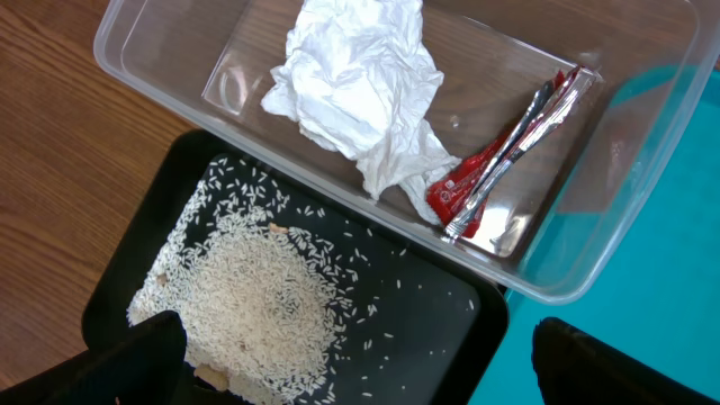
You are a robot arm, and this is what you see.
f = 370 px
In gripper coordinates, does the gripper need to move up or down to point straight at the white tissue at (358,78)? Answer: up
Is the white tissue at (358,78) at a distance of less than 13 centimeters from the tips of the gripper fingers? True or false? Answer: false
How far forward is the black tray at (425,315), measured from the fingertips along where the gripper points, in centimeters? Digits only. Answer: 14.3
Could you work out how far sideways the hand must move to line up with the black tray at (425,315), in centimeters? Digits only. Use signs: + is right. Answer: 5.0
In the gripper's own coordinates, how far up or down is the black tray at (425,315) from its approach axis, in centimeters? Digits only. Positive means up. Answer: -12.8
